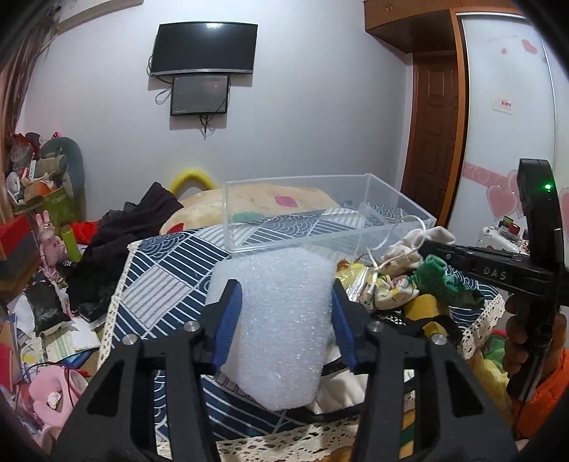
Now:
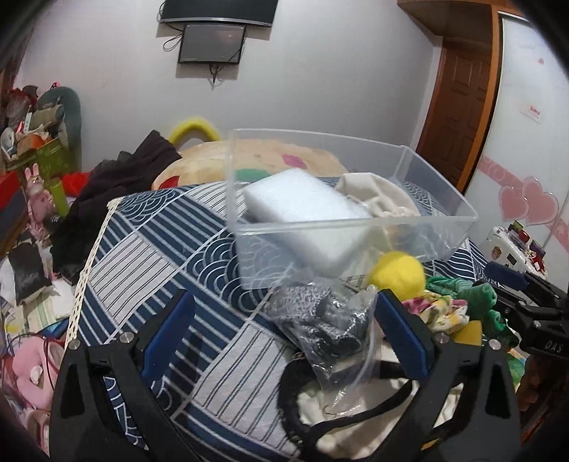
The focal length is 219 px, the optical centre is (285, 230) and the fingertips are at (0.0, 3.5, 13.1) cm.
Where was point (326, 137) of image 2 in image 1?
[308, 179]
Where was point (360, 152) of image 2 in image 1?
[338, 186]
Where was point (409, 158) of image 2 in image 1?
[374, 183]
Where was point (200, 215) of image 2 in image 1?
[207, 250]
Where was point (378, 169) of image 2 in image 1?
[353, 197]
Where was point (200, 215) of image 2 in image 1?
[206, 250]
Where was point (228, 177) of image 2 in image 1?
[224, 220]
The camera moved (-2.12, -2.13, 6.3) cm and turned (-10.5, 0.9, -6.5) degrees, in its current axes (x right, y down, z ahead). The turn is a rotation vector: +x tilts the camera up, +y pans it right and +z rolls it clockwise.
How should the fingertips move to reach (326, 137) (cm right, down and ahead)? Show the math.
Match in image 1: (308, 179)
Lens distortion: too large to triangulate
Depth ≈ 24.5 cm
Right of the camera ≈ 5.1 cm
Down from the camera ≈ -11.2 cm
From the fingertips = (right, down, depth) - fingertips = (5.1, -11.2, 24.5) - (0.0, 3.5, 13.1) = (5.1, -14.7, 11.4) cm
Between the fingers? no
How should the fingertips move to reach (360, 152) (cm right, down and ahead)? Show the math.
Match in image 1: (338, 186)
Lens distortion: too large to triangulate
Depth ≈ 26.8 cm
Right of the camera ≈ 10.0 cm
Down from the camera ≈ -10.4 cm
From the fingertips = (right, down, depth) - fingertips = (10.0, -10.4, 26.8) - (0.0, 3.5, 13.1) = (10.0, -13.9, 13.7) cm
Between the fingers? no
